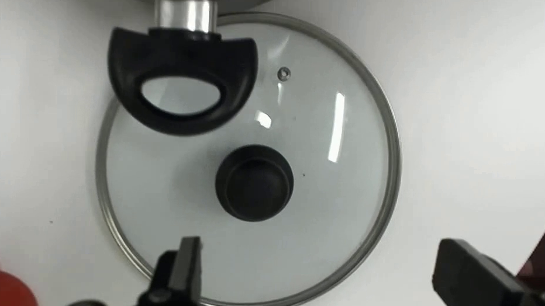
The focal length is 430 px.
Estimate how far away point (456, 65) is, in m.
0.342
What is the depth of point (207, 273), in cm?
38.2
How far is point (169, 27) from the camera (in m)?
0.221
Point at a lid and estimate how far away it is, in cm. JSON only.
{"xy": [275, 185], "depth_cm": 32.3}
